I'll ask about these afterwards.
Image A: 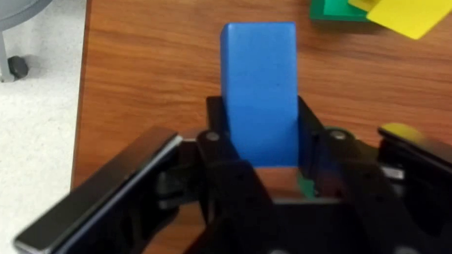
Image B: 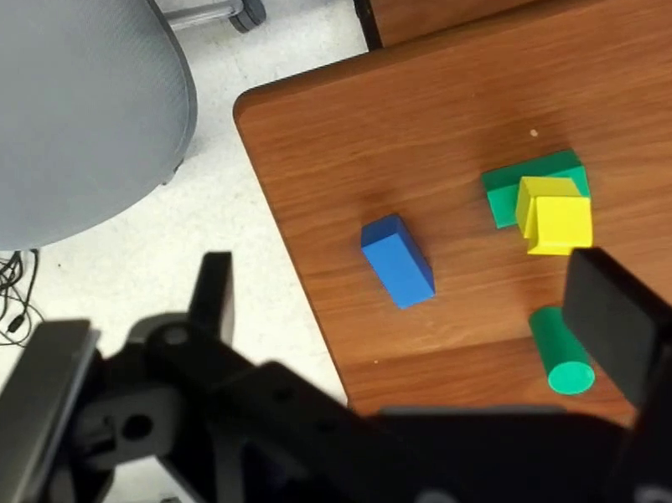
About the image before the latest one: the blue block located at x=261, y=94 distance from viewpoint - 15.4 cm
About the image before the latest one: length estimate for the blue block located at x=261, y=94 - 6.3 cm
